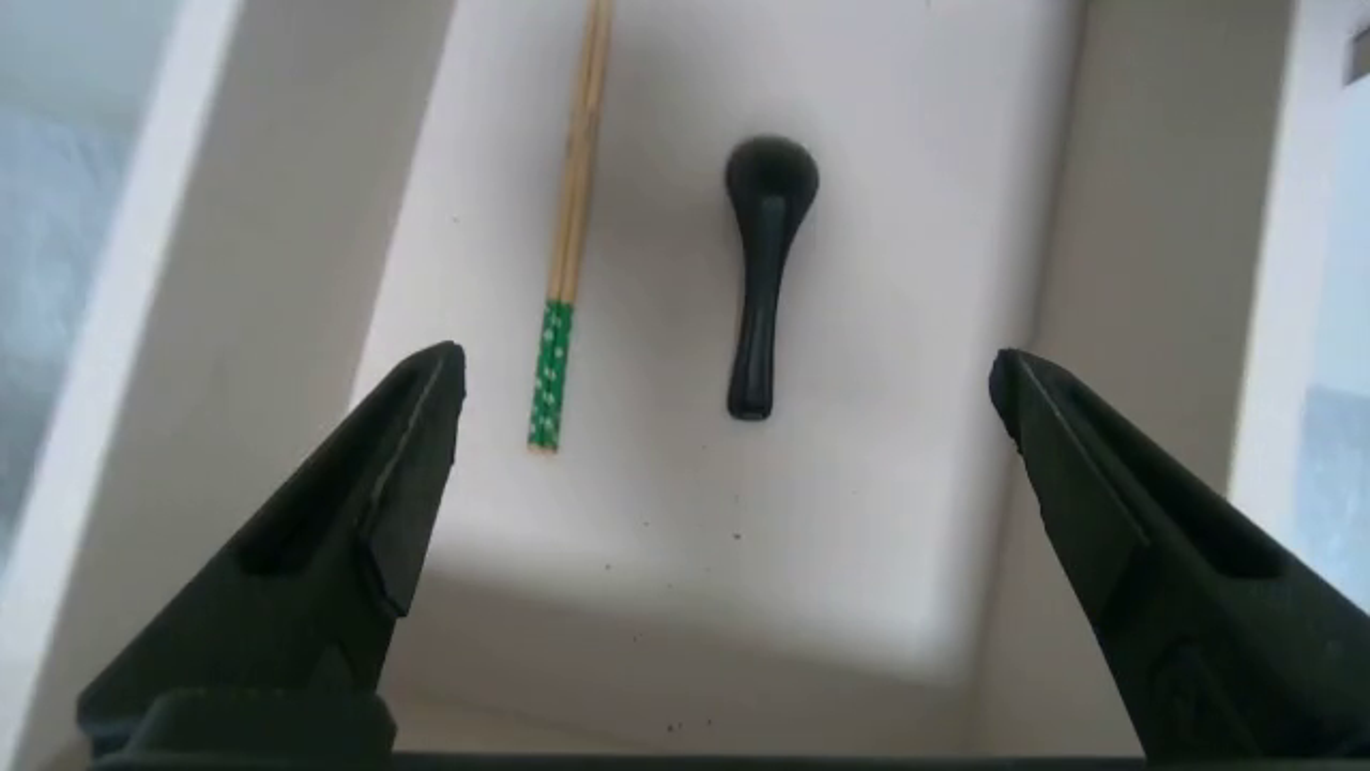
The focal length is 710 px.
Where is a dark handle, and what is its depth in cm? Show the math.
Pixel: (754, 365)
Endpoints: (748, 419), (767, 197)
Size in the image = sqrt((767 - 748)^2 + (419 - 197)^2) = 223 px
Physical size ≈ 11.2 cm
Depth = focal length * physical size / size in the image = 710 * 11.2 / 223 = 35.7 cm
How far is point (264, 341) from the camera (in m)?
0.281
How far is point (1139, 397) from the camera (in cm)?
25.8
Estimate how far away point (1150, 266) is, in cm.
26.9
